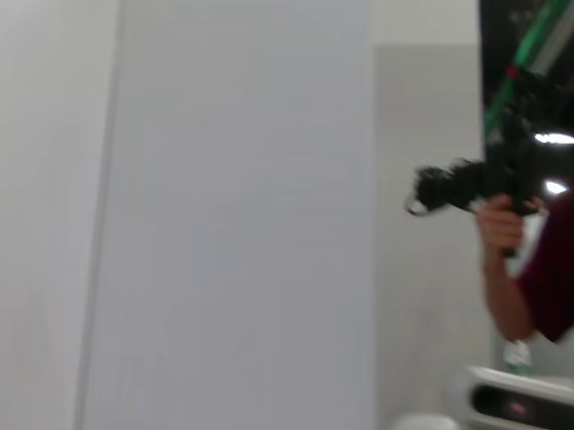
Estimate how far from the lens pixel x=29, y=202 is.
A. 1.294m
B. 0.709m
B
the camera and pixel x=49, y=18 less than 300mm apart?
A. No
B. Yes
A
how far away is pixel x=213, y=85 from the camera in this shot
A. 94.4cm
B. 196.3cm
A
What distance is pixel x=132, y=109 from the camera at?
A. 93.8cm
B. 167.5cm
A
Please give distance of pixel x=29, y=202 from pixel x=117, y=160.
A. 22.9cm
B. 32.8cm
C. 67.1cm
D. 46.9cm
A
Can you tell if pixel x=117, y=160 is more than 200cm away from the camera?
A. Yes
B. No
B
